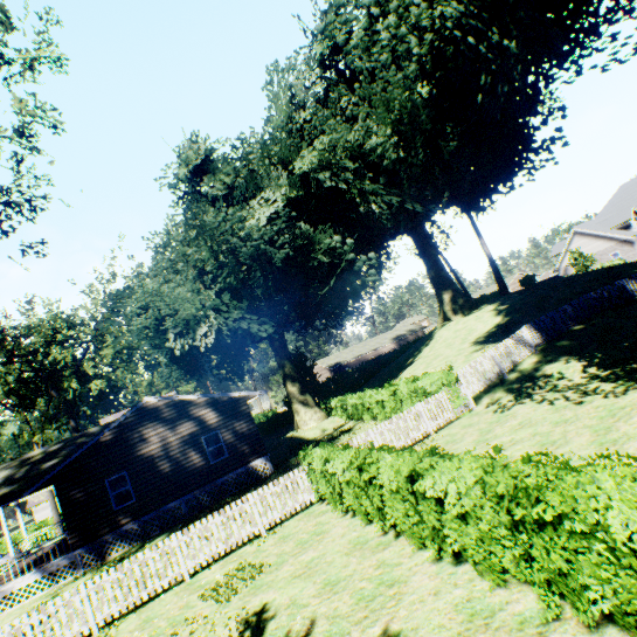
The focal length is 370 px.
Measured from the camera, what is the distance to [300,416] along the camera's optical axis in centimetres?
3221

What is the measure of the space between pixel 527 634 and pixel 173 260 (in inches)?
1167

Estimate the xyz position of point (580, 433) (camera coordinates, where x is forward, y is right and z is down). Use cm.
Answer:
(987, 680, 296)

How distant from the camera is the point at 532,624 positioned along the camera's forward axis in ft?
16.2

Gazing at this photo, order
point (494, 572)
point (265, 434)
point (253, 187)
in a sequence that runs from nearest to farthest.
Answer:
point (494, 572)
point (253, 187)
point (265, 434)

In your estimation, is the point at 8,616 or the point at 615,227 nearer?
the point at 8,616

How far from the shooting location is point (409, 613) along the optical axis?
6081mm

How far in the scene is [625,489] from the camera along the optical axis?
3.76 m

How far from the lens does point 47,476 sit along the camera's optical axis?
17.9 meters

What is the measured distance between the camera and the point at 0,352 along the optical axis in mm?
32310

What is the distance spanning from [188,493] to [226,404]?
16.3ft

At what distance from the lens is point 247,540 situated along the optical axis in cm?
1257

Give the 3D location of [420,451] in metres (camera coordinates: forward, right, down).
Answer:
(8.15, 2.19, 2.87)

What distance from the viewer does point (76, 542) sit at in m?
18.0

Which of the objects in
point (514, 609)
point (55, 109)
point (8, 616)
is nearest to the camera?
point (514, 609)

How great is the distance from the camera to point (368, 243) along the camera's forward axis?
35.6 m

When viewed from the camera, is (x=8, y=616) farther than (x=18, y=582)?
No

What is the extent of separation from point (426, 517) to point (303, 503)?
7.26 metres

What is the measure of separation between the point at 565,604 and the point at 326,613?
13.2 ft

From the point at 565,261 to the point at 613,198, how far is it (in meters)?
15.0

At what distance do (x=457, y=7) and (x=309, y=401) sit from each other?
27530 mm

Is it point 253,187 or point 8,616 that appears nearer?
point 8,616

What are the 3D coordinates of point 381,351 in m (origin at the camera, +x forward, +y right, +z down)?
(66.00, 11.03, 5.66)
